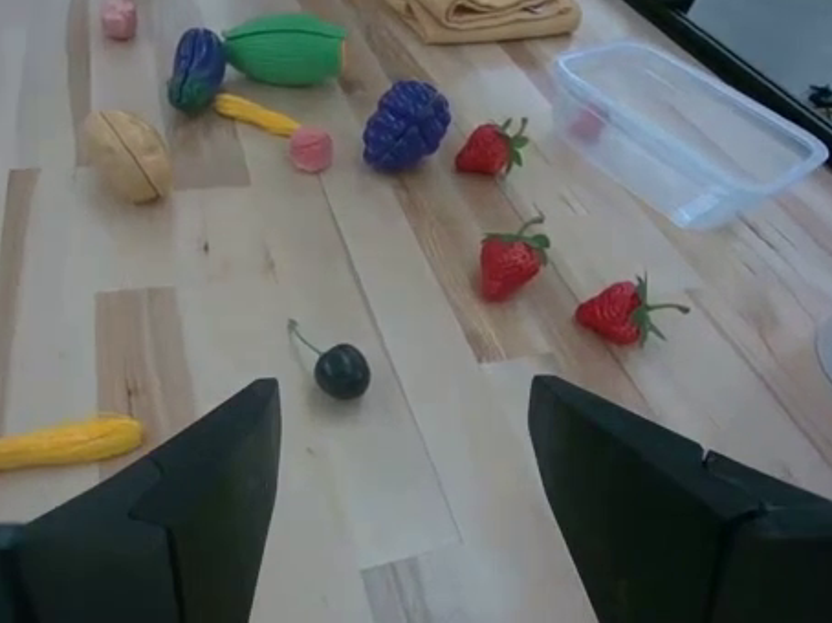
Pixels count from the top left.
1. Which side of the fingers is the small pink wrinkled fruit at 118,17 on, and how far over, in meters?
0.183 m left or so.
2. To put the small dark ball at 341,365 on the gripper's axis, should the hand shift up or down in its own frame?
Shift down.
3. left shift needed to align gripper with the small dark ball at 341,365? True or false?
True
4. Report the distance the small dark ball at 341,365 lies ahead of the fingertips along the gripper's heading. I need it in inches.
5.4 in in the pointing direction.
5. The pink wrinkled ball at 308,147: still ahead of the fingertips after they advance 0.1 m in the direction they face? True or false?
True
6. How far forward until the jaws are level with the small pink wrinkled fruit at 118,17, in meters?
Roughly 0.387 m ahead of the tips.
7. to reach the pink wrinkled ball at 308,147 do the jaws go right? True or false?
False
